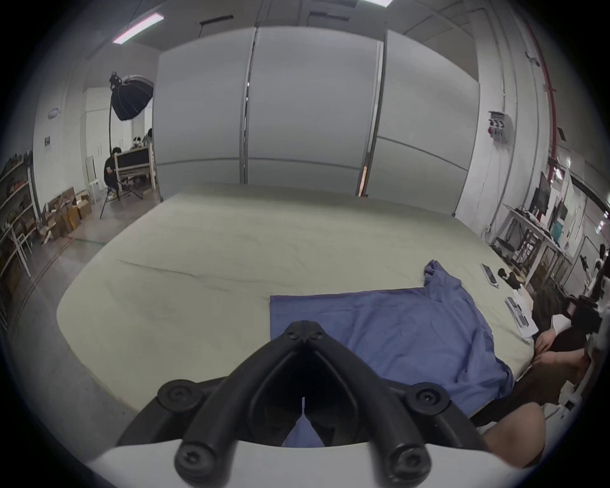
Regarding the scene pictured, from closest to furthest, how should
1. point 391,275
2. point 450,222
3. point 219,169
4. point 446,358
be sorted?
point 446,358 → point 391,275 → point 450,222 → point 219,169

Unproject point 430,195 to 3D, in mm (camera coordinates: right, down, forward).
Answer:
(1253, -490, 1480)

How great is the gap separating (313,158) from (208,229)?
1.08 meters

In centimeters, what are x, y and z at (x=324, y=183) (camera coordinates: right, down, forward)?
(16.1, -51.7, 145.9)

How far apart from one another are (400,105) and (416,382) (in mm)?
1716

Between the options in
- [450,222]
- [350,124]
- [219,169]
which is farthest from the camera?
[219,169]

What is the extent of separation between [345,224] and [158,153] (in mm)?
1828

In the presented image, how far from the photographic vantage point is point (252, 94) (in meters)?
1.04

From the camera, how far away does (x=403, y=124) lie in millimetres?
1136

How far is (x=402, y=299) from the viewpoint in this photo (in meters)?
0.41

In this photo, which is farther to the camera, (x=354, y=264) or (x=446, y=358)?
(x=354, y=264)

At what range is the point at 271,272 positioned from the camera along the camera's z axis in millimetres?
453

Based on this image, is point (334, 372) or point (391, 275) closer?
point (334, 372)

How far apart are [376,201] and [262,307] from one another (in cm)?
94.0

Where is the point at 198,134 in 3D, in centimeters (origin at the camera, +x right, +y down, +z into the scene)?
(-89.9, -93.1, 116.8)

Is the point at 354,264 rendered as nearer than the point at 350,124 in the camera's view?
Yes

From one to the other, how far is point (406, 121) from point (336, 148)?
2.220 feet

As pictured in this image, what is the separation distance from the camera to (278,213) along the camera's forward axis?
735 millimetres

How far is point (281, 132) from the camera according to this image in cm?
122.3

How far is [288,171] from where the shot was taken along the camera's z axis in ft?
4.60

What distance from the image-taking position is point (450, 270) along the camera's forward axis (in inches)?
20.94

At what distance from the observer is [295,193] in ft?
3.20

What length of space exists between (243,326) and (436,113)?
1985 millimetres
